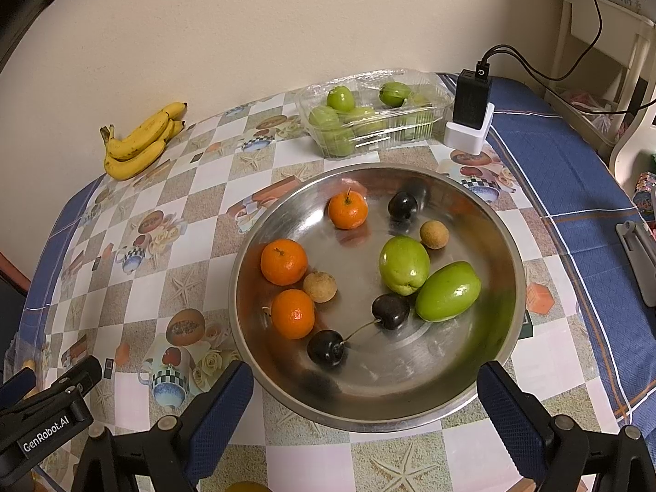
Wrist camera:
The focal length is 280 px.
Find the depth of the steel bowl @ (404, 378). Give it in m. 0.199 m.
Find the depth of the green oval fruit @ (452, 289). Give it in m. 0.192 m.
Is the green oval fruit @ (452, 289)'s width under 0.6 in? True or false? False.
